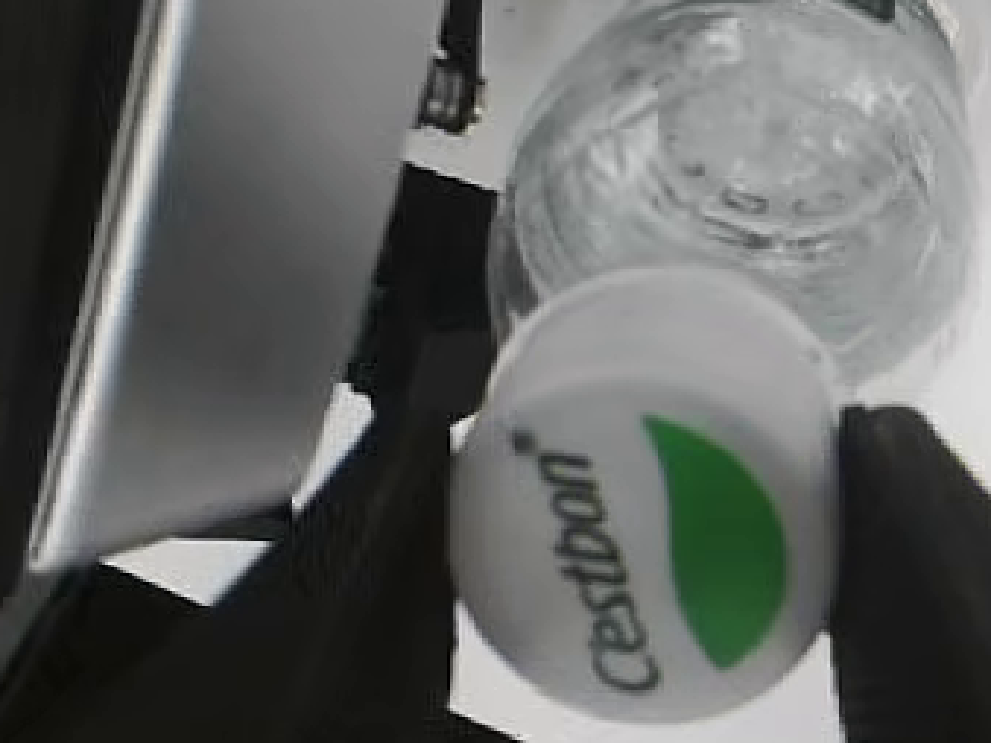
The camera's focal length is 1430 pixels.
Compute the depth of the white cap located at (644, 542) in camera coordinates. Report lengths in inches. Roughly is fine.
That's 4 in.

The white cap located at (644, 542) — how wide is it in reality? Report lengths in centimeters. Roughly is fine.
Probably around 3 cm.

